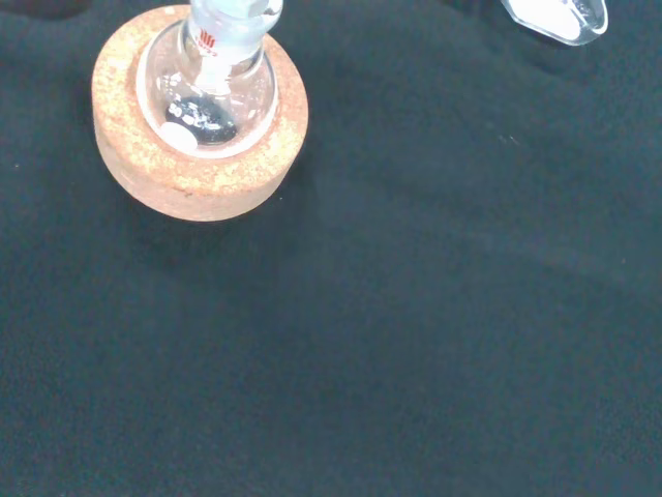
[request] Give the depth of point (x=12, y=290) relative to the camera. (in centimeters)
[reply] Its depth is about 22 centimeters.
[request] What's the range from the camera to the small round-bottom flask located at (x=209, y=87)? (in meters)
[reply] Close to 0.22 meters.
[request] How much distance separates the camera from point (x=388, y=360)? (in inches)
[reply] About 10 inches.
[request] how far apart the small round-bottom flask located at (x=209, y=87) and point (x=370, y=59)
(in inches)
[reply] roughly 4 inches
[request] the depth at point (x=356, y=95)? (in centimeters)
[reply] Close to 29 centimeters.
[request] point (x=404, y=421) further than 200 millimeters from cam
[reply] yes
